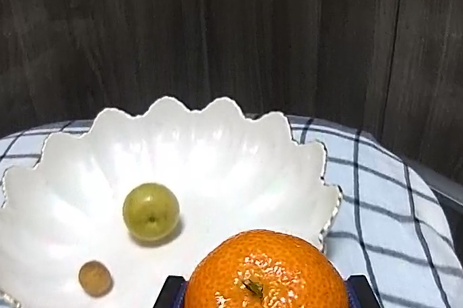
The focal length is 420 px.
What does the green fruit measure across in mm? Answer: The span of the green fruit from edge to edge is 47 millimetres.
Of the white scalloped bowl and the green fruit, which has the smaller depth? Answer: Of the white scalloped bowl and the green fruit, the lower depth value goes to the green fruit.
